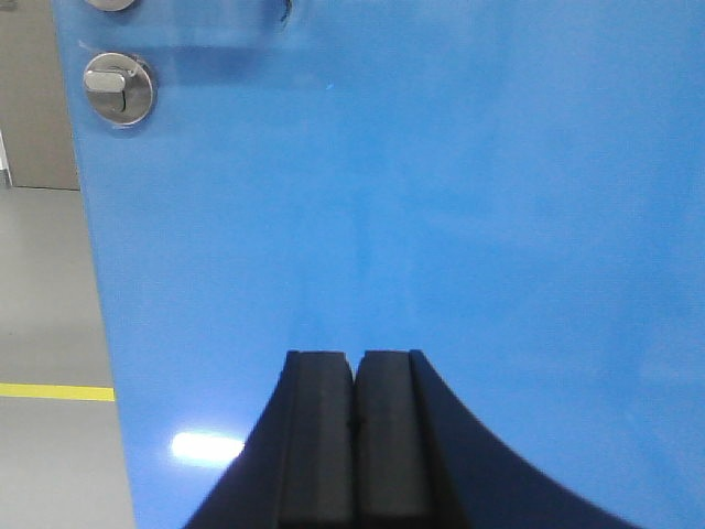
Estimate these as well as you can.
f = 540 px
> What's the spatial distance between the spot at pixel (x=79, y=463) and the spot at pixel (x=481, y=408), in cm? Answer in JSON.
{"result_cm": 116.4}
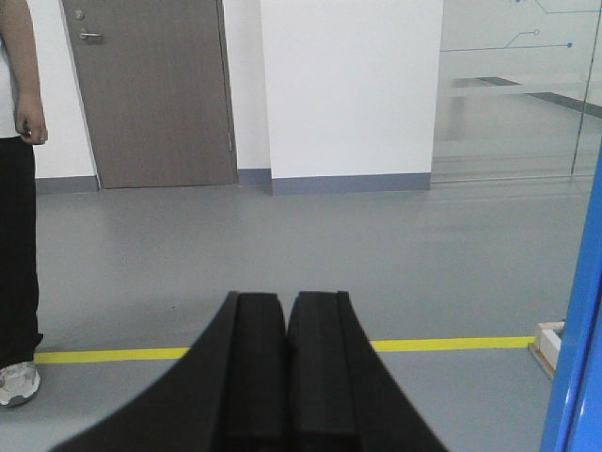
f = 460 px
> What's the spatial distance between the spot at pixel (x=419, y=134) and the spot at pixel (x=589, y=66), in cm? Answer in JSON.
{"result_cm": 103.9}
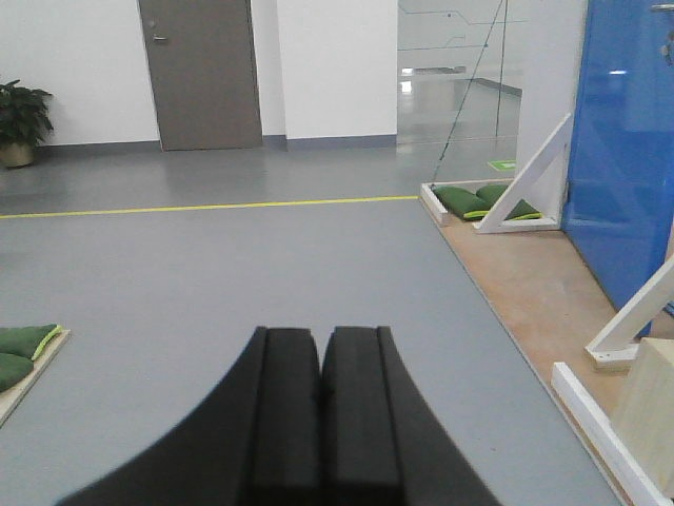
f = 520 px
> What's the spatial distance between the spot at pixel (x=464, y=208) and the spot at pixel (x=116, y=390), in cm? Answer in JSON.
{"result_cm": 185.0}
